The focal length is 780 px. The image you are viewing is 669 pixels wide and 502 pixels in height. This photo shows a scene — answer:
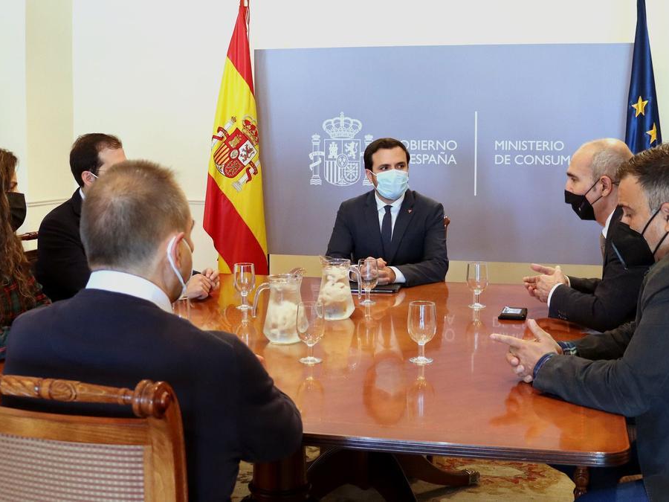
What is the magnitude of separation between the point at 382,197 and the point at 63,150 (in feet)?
9.27

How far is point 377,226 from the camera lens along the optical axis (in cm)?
375

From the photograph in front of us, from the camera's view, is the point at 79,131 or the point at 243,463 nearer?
the point at 243,463

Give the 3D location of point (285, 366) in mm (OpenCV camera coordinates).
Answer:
(-126, 299, 2027)

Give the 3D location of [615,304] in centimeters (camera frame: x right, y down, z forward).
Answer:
(89, 17, 245)

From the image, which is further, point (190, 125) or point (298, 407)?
point (190, 125)

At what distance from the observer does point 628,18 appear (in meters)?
4.78

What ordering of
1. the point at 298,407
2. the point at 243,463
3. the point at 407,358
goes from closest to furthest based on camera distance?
1. the point at 298,407
2. the point at 407,358
3. the point at 243,463

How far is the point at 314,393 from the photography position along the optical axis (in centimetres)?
180

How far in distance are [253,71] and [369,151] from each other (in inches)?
64.2

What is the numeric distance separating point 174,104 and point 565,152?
8.69ft

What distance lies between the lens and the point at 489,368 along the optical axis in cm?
202

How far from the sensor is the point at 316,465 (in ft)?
8.69

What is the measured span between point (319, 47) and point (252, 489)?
3360 millimetres

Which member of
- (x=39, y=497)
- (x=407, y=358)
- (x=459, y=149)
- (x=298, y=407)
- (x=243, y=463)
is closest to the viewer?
(x=39, y=497)

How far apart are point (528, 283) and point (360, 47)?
258 cm

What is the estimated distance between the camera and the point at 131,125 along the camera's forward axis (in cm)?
551

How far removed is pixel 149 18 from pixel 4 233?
3585mm

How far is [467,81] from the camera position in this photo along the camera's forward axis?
4.82 metres

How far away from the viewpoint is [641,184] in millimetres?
1887

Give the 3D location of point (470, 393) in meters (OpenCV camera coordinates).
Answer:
(0.32, 0.33, 1.81)

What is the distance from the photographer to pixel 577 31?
15.9 feet
